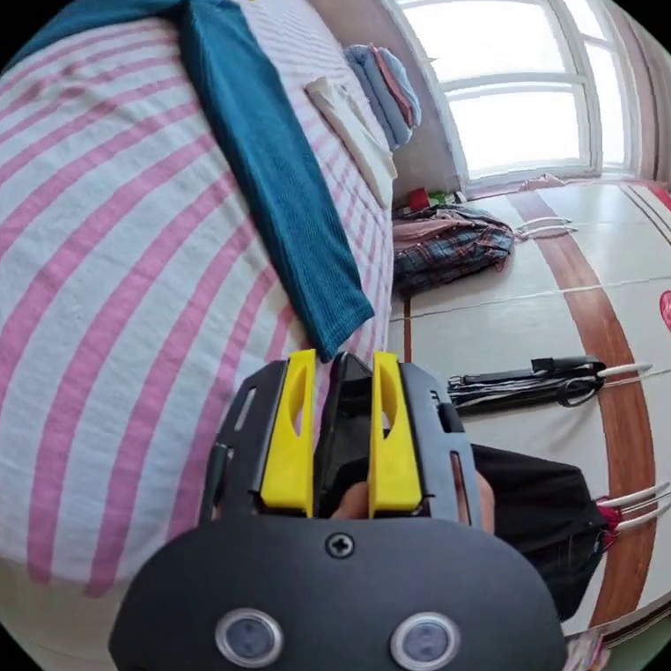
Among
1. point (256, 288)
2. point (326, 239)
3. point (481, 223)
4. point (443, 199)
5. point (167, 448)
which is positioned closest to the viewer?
point (167, 448)

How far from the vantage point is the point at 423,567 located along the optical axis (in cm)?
3.6

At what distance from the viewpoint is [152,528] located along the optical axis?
126mm

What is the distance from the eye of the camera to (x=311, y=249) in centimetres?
38.1

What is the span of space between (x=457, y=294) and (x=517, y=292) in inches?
17.75

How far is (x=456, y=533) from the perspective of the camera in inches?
1.62

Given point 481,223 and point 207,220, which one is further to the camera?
point 481,223

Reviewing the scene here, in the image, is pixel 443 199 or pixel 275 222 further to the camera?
pixel 443 199

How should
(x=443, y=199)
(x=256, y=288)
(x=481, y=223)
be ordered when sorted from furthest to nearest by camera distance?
(x=443, y=199) > (x=481, y=223) > (x=256, y=288)

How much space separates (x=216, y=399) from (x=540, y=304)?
1.89 metres

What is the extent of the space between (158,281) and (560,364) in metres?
1.65

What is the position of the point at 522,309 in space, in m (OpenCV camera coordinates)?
(1.256, -0.199, 1.382)

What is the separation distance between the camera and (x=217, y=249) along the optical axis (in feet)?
0.78

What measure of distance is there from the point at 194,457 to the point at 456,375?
1.53 meters

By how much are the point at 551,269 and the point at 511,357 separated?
2.722 ft

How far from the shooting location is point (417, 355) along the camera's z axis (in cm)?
165.3

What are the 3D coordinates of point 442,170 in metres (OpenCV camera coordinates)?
(1.154, -1.845, 2.257)

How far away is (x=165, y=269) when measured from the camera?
18.4 centimetres

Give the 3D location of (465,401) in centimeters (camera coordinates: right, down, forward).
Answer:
(69.3, 33.9, 117.6)

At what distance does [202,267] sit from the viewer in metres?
0.22

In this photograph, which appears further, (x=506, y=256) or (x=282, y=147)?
(x=506, y=256)

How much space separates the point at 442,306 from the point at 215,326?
5.883 ft

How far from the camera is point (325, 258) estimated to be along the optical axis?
0.42 metres
